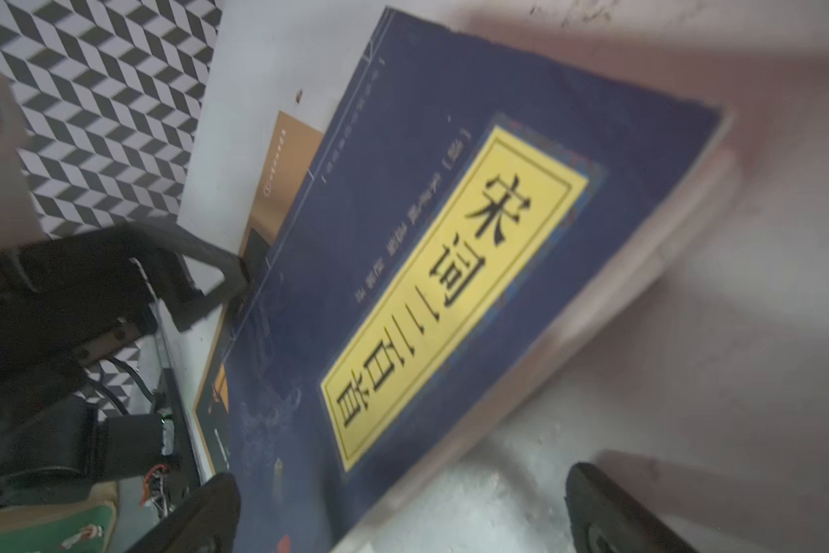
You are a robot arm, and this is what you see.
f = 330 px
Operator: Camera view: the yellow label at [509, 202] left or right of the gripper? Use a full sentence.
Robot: To center on the yellow label, the arm must translate right.
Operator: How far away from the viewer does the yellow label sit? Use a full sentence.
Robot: The yellow label has a depth from the camera of 7.6 centimeters.
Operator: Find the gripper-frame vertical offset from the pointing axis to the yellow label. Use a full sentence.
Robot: In the end effector frame, the vertical misalignment between the approach axis and the yellow label is 7.2 centimeters up.
